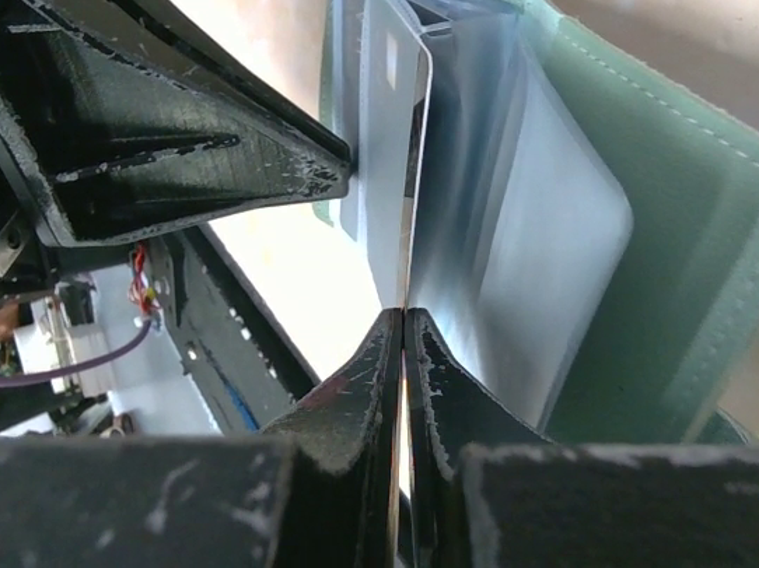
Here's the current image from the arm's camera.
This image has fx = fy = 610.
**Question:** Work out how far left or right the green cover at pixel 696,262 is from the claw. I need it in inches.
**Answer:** Right 1.8 in.

